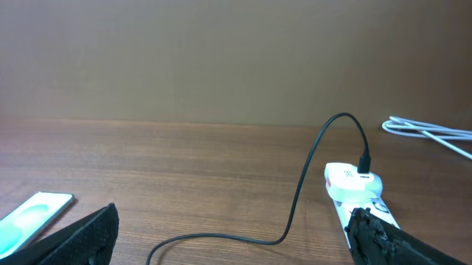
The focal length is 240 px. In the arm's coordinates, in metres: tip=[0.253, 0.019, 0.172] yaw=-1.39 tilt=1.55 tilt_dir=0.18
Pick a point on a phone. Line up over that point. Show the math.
Phone: at (26, 221)
Going straight down, the gripper lands: below the image
Gap right in the image ≈ -0.295 m
Gap up in the image ≈ 0.176 m
Image right, in the arm's axes = (cos(yaw), sin(yaw)) = (cos(-1.39), sin(-1.39)) = (0.180, -0.984)
Image up, in the arm's axes = (-sin(yaw), cos(yaw)) = (0.984, 0.180)
Move = gap right · image right + gap up · image up = -0.295 · (0.180, -0.984) + 0.176 · (0.984, 0.180) = (0.120, 0.322) m
Goal = tip + move = (0.253, 0.019) + (0.120, 0.322) = (0.373, 0.341) m
Length of the move = √(0.120² + 0.322²) = 0.344 m
Lined up to begin with (within 0.02 m)? 0.344 ≥ 0.02, so no
